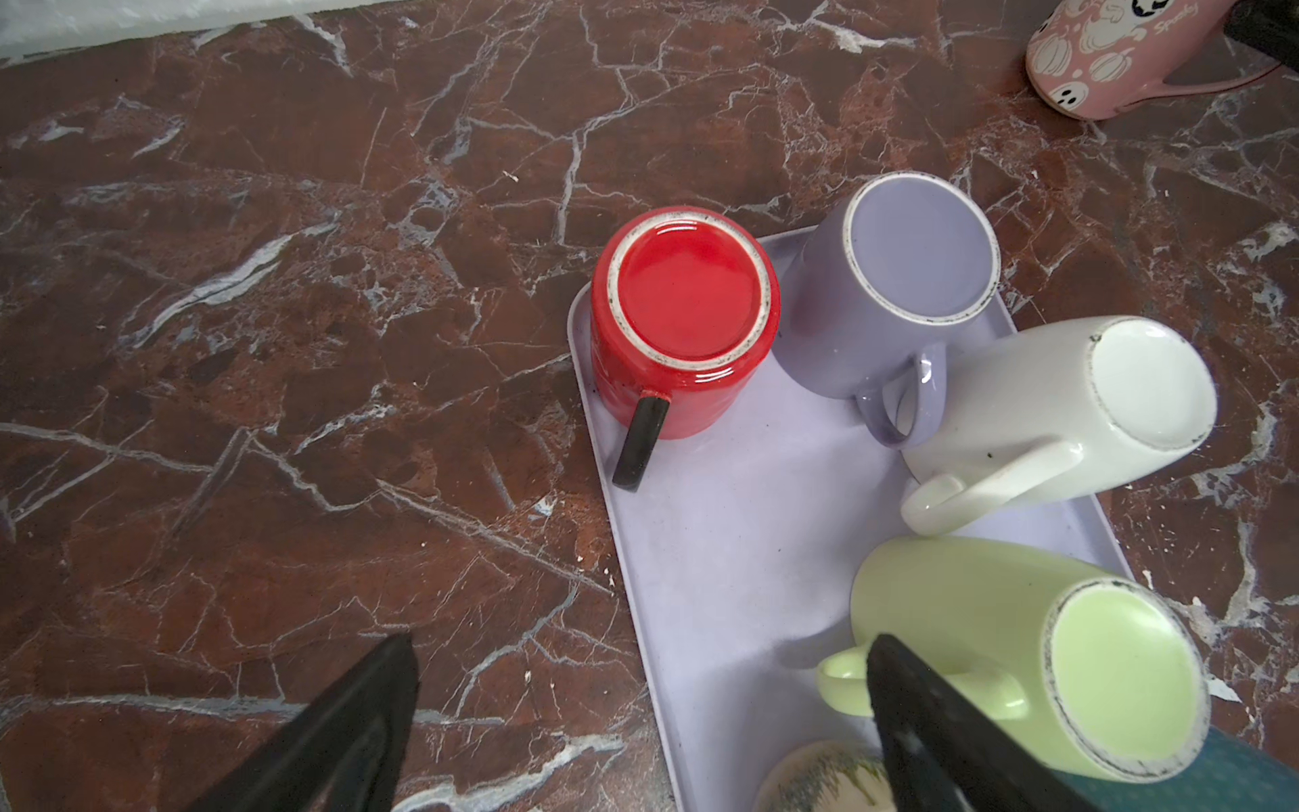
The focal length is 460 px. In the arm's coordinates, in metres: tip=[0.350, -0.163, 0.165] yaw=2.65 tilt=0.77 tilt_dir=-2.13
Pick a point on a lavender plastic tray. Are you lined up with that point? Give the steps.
Lavender plastic tray: pixel (760, 511)
Where the gripper would land if it went straight down: (624, 603)
Gap right in the picture ≈ 0.077 m
Gap up in the picture ≈ 0.043 m
Picture right, in the arm's axes = (cos(yaw), sin(yaw)) = (cos(2.65), sin(2.65)) = (-0.882, 0.472)
Picture up, in the arm's axes = (-sin(yaw), cos(yaw)) = (-0.472, -0.882)
Move = gap right × picture right + gap up × picture up = 0.077 × (-0.882, 0.472) + 0.043 × (-0.472, -0.882) = (-0.088, -0.002) m
Target = tip + move = (0.350, -0.163) + (-0.088, -0.002) = (0.262, -0.165) m
Distance to move = √((-0.088)² + (-0.002)²) = 0.088 m
Lined up (within 0.02 m)? 0.088 ≥ 0.02, so no
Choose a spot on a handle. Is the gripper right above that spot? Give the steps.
Handle: pixel (944, 503)
Where the gripper would land if it went straight down: (624, 603)
Gap right in the picture ≈ 0.153 m
Gap up in the picture ≈ 0.042 m
Picture right, in the arm's axes = (cos(yaw), sin(yaw)) = (cos(2.65), sin(2.65)) = (-0.882, 0.472)
Picture up, in the arm's axes = (-sin(yaw), cos(yaw)) = (-0.472, -0.882)
Move = gap right × picture right + gap up × picture up = 0.153 × (-0.882, 0.472) + 0.042 × (-0.472, -0.882) = (-0.155, 0.035) m
Target = tip + move = (0.350, -0.163) + (-0.155, 0.035) = (0.195, -0.128) m
Distance to move = √((-0.155)² + 0.035²) = 0.159 m
Lined up (within 0.02 m)? 0.159 ≥ 0.02, so no
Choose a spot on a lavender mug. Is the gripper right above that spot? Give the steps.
Lavender mug: pixel (895, 272)
Where the gripper would land if it went straight down: (624, 603)
Gap right in the picture ≈ 0.117 m
Gap up in the picture ≈ 0.132 m
Picture right, in the arm's axes = (cos(yaw), sin(yaw)) = (cos(2.65), sin(2.65)) = (-0.882, 0.472)
Picture up, in the arm's axes = (-sin(yaw), cos(yaw)) = (-0.472, -0.882)
Move = gap right × picture right + gap up × picture up = 0.117 × (-0.882, 0.472) + 0.132 × (-0.472, -0.882) = (-0.165, -0.061) m
Target = tip + move = (0.350, -0.163) + (-0.165, -0.061) = (0.185, -0.224) m
Distance to move = √((-0.165)² + (-0.061)²) = 0.176 m
Lined up (within 0.02 m)? 0.176 ≥ 0.02, so no
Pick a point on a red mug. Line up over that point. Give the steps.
Red mug: pixel (682, 289)
Where the gripper would land if it went straight down: (624, 603)
Gap right in the picture ≈ 0.021 m
Gap up in the picture ≈ 0.121 m
Picture right, in the arm's axes = (cos(yaw), sin(yaw)) = (cos(2.65), sin(2.65)) = (-0.882, 0.472)
Picture up, in the arm's axes = (-sin(yaw), cos(yaw)) = (-0.472, -0.882)
Move = gap right × picture right + gap up × picture up = 0.021 × (-0.882, 0.472) + 0.121 × (-0.472, -0.882) = (-0.076, -0.097) m
Target = tip + move = (0.350, -0.163) + (-0.076, -0.097) = (0.274, -0.260) m
Distance to move = √((-0.076)² + (-0.097)²) = 0.123 m
Lined up already (within 0.02 m)? 0.123 ≥ 0.02, so no
